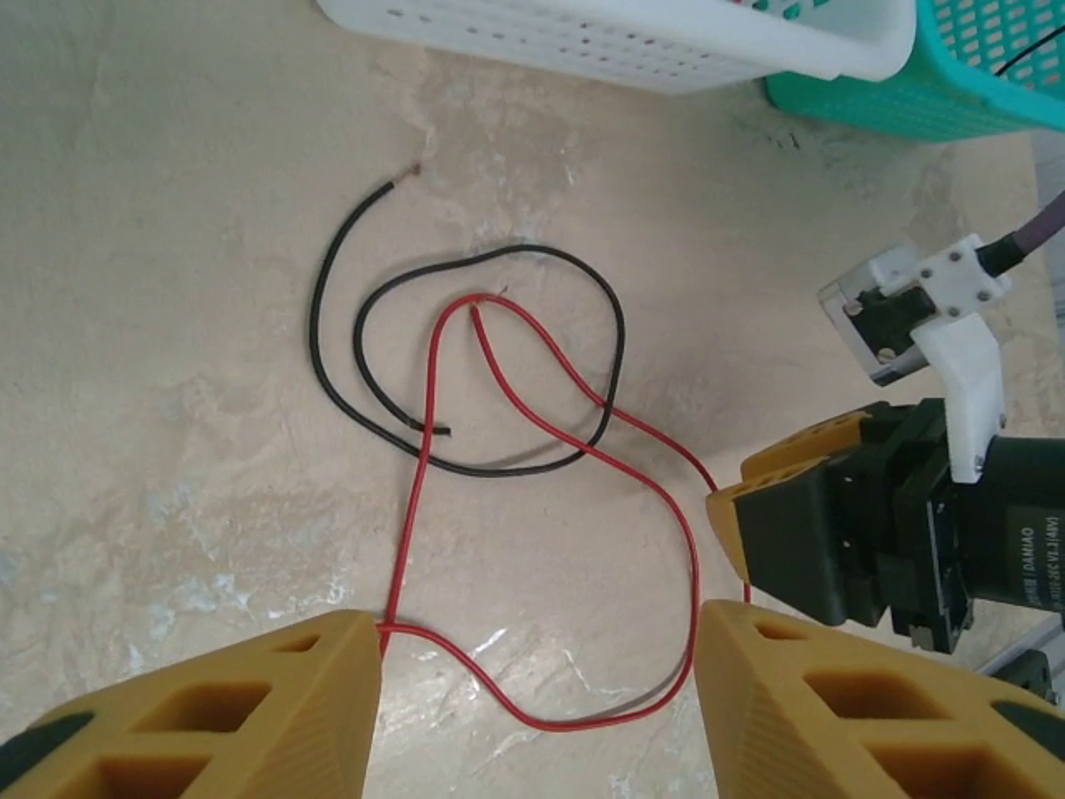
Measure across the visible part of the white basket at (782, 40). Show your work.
Real size ~ 19.8 cm
Edges: (435, 46), (911, 46)
Size in the image = 911 - 435 = 476 px
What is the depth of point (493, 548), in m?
0.27
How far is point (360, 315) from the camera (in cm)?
24.3
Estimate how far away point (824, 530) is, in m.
0.23
